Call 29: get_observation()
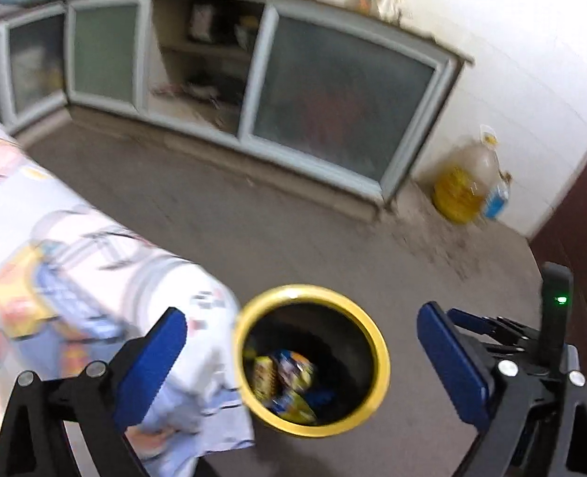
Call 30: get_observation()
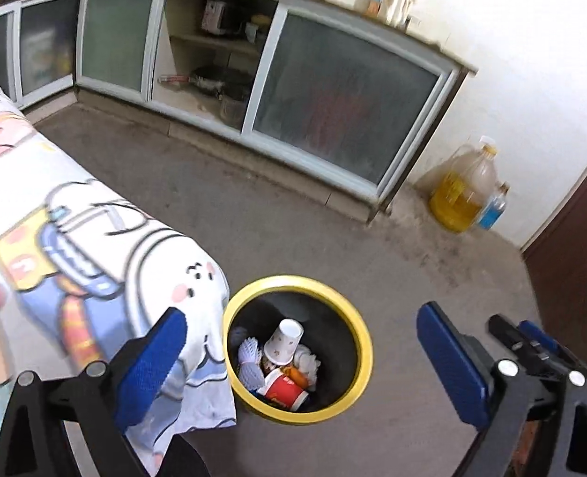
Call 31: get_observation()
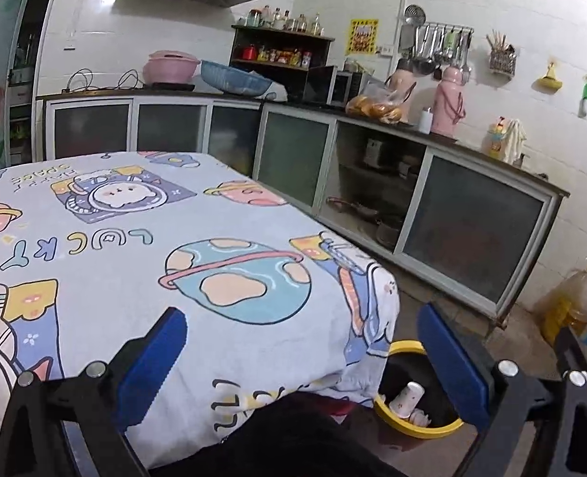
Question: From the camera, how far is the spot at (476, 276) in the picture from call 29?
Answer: 110.3 cm

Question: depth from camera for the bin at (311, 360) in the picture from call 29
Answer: 61.9 cm

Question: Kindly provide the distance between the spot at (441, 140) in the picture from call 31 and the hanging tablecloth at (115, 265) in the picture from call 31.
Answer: 122.1 cm

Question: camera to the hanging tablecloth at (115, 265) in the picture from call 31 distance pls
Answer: 29.4 cm

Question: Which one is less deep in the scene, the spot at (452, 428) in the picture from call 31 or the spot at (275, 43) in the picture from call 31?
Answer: The spot at (452, 428) in the picture from call 31

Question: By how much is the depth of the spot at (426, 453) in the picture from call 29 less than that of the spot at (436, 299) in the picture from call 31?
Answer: 67.5 cm

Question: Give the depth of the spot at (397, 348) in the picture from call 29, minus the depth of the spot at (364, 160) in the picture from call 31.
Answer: -84.8 cm

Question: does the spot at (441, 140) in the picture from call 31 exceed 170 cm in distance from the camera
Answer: Nope

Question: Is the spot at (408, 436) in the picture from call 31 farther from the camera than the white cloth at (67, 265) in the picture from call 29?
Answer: Yep

